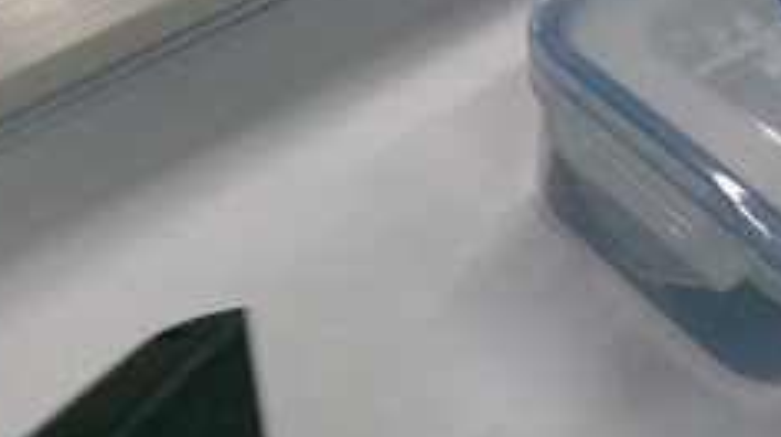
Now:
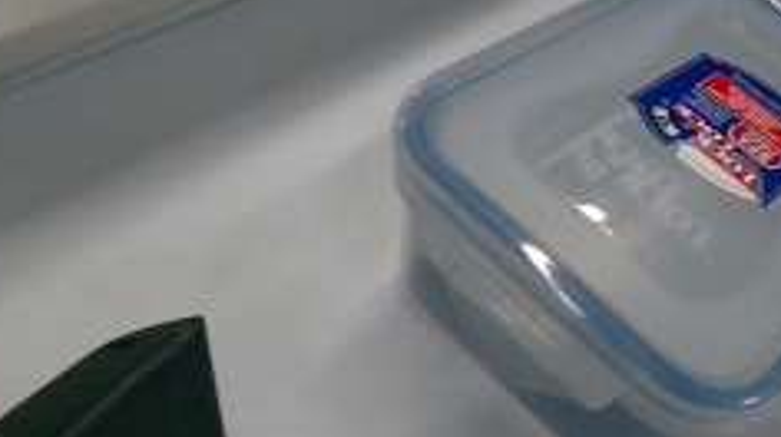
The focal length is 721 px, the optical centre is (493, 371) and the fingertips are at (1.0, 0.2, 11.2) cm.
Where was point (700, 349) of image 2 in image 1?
out of view
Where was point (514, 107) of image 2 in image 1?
[649, 0]
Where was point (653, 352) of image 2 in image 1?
out of view
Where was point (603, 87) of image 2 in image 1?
out of view
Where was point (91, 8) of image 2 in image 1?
out of view
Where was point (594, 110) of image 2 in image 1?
out of view
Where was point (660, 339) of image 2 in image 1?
out of view
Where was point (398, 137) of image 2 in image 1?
[531, 37]
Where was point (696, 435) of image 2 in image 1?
out of view
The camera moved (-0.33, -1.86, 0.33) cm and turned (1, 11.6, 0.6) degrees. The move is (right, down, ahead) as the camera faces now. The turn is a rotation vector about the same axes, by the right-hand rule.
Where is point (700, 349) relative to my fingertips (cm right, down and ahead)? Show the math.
Same point in image 1: out of view, so can't triangulate
Depth ≈ 12.3 cm
Right of the camera = (x - centre x) * depth / focal length = (700 - 493) * 12.3 / 721 = 3.5 cm
Down from the camera = (y - centre y) * depth / focal length = (349 - 371) * 12.3 / 721 = -0.4 cm
From the fingertips = (right, down, depth) - fingertips = (3.5, -0.4, 12.3) - (1.0, 0.2, 11.2) = (2.5, -0.6, 1.1) cm
Between the fingers? maybe
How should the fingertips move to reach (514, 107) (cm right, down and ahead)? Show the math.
Same point in image 1: (649, 0)
Lens distortion: small
Corrected for the turn = (649, 0) rotated by (-1, -11.6, -0.6) degrees = (496, 23)
Parallax in y = 23 - 107 = -84 px
Pixels from centre = 23 - 371 = -348 px
Depth = (focal length * move down - pixels from centre * move ahead) / parallax = (721 * (-1.86) - (-348) * 0.33) / (-84) = (-1341.06 - (-114.84)) / (-84) = -1226.22 / (-84) = 14.6 cm
Right of the camera = (x - centre x) * depth / focal length = (514 - 493) * 14.6 / 721 = 0.4 cm
Down from the camera = (y - centre y) * depth / focal length = (107 - 371) * 14.6 / 721 = -5.3 cm
From the fingertips = (right, down, depth) - fingertips = (0.4, -5.3, 14.6) - (1.0, 0.2, 11.2) = (-0.6, -5.5, 3.4) cm
Between the fingers? no
